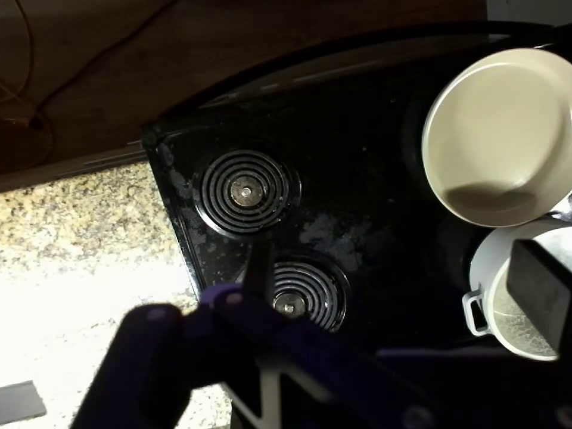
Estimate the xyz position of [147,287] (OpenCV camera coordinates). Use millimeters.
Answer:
(-261, 139, 846)

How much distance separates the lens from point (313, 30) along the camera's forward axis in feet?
4.906

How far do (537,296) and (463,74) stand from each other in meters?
0.587

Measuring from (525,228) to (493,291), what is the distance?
12.7 cm

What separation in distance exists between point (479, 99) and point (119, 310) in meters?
0.753

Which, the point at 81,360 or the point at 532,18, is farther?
the point at 532,18

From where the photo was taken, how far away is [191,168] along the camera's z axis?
2.412 feet

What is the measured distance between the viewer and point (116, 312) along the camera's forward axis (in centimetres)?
86.0

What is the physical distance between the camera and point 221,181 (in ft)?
2.437

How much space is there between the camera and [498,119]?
71.4cm

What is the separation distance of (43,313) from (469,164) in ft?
2.733

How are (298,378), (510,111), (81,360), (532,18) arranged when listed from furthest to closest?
1. (532,18)
2. (81,360)
3. (510,111)
4. (298,378)

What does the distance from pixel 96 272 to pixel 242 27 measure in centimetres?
100.8

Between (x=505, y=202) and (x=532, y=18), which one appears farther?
(x=532, y=18)

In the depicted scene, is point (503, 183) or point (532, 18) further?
point (532, 18)

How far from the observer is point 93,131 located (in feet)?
5.144

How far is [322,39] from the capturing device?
1.503 m

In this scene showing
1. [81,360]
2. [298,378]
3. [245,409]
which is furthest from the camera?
[81,360]

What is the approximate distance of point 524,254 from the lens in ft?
0.479

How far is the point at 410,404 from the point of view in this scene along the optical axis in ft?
0.233

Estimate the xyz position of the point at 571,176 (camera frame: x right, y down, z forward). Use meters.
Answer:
(0.479, -0.063, 0.706)

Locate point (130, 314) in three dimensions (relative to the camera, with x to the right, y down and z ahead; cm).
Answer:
(-3.8, 2.5, 11.0)
